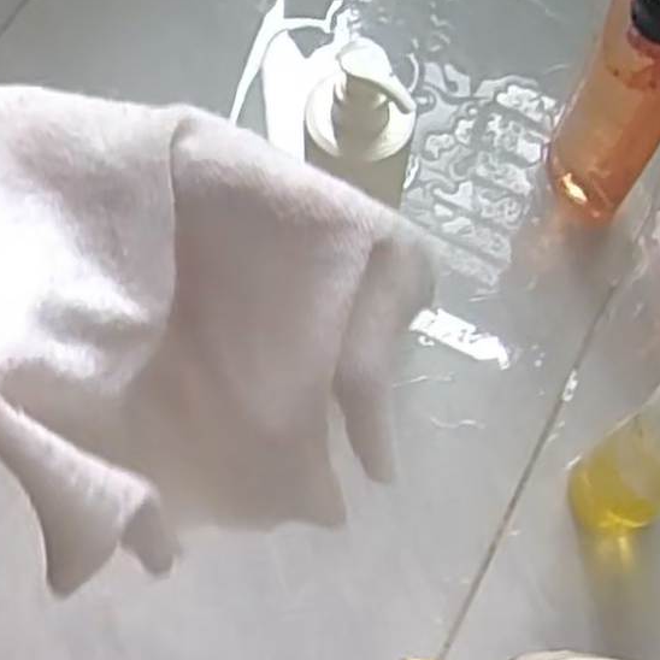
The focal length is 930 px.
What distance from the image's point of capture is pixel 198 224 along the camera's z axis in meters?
0.236

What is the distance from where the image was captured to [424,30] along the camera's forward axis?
0.601 metres

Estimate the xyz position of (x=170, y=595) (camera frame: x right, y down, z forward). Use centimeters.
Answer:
(-8.0, 13.3, 46.5)

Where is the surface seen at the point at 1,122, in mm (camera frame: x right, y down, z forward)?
(-75, -48, 219)

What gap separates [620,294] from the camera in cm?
53.7

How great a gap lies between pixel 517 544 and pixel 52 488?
330 millimetres

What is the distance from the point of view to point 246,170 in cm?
23.0

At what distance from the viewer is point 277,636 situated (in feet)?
1.507

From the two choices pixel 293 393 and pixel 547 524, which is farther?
pixel 547 524

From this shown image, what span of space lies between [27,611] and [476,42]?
1.400 feet

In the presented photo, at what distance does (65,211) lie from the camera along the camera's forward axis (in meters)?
0.225

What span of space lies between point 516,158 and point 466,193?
38 millimetres

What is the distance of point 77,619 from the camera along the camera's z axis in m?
0.461

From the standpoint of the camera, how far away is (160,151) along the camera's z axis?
223 mm

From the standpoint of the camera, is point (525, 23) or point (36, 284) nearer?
point (36, 284)

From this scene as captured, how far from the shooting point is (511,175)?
0.561 metres

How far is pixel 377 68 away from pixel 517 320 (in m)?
0.187

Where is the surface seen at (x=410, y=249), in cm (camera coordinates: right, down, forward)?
(2.1, -2.1, 24.4)

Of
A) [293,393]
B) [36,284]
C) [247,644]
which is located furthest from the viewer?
[247,644]

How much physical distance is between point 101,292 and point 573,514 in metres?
0.334

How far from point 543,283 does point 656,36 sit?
6.29 inches

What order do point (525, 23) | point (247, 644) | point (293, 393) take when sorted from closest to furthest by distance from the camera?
point (293, 393) < point (247, 644) < point (525, 23)

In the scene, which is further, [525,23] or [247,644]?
[525,23]
